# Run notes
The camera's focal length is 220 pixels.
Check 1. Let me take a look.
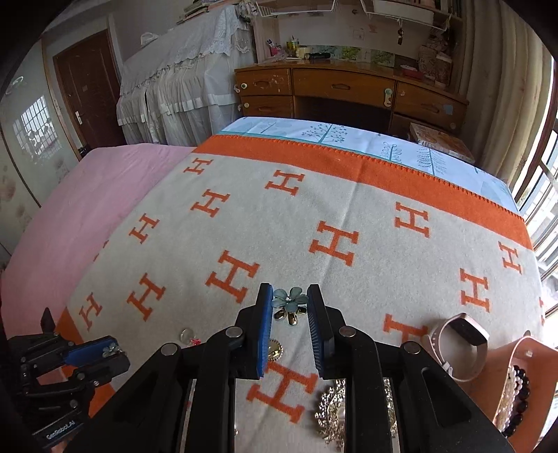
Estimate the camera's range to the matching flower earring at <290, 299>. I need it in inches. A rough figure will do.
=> 5 inches.
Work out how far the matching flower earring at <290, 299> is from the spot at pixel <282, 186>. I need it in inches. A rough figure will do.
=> 7 inches.
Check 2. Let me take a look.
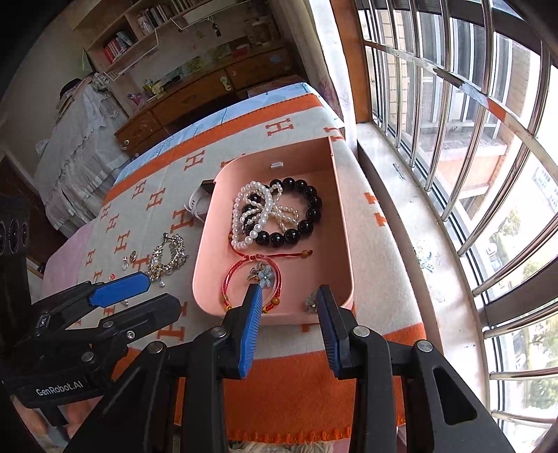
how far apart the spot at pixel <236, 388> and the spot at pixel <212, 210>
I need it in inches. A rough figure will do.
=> 7 inches.
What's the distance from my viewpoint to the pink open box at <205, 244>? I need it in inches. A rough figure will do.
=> 7 inches.
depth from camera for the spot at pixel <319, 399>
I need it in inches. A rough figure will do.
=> 5 inches.
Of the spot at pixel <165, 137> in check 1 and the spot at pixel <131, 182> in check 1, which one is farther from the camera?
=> The spot at pixel <165, 137> in check 1.
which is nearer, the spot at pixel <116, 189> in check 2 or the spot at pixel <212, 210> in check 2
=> The spot at pixel <212, 210> in check 2.
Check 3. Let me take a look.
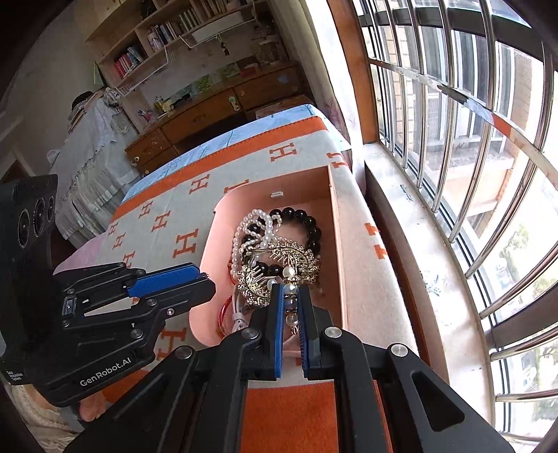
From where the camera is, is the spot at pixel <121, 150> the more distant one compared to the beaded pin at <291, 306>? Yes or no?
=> Yes.
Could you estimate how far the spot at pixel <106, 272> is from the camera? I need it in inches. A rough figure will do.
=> 5 inches.
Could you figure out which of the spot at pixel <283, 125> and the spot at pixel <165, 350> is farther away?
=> The spot at pixel <283, 125>.
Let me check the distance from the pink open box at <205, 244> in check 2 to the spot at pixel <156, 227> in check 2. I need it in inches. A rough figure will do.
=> 7 inches.
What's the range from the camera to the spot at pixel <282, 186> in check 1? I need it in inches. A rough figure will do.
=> 11 inches.
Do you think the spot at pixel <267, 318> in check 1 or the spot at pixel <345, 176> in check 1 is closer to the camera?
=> The spot at pixel <267, 318> in check 1.
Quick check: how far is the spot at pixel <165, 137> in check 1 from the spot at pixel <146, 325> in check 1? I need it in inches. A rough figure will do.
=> 63 inches.
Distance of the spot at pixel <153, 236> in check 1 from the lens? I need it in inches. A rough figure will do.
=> 10 inches.
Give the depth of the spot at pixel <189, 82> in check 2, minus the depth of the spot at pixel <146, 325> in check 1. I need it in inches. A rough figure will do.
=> 25 inches.
